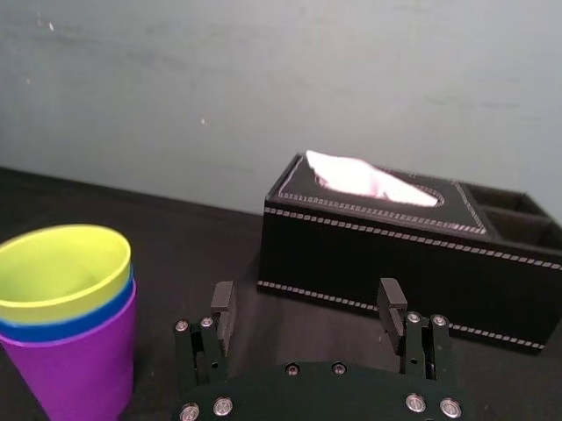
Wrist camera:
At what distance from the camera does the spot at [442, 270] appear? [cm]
26.0 centimetres.
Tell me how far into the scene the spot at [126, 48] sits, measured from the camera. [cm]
I'd say 65.2 centimetres.
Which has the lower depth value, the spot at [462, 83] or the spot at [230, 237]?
The spot at [230, 237] is the nearer one.
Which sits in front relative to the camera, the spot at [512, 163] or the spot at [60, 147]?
The spot at [512, 163] is closer.
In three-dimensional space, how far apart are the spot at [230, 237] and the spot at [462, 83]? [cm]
My estimate is 45.6 centimetres.
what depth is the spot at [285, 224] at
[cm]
That's 27.3 centimetres.
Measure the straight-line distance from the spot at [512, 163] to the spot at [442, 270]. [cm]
Approximately 45.6 centimetres.
